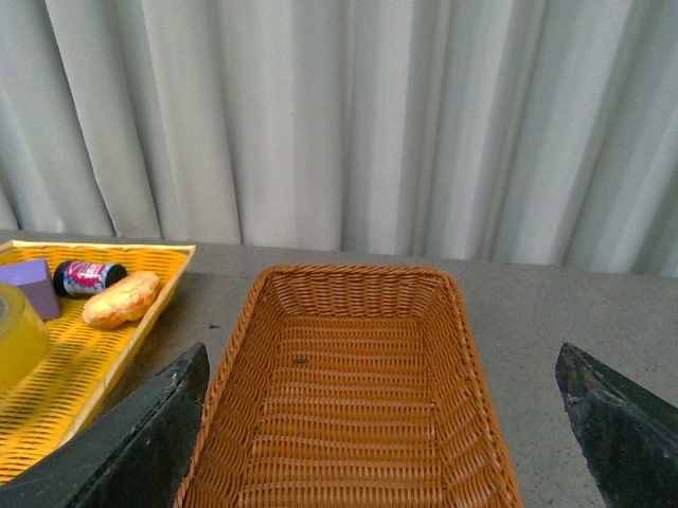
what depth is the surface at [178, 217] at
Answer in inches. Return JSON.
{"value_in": 28.2}

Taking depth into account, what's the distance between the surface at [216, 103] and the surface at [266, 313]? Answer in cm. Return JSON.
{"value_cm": 31.9}

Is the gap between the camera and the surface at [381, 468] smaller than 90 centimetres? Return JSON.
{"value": true}

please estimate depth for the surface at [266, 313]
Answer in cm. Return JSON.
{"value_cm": 49.4}

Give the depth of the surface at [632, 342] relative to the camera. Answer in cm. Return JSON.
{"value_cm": 51.9}

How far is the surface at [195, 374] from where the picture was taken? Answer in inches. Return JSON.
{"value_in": 3.7}

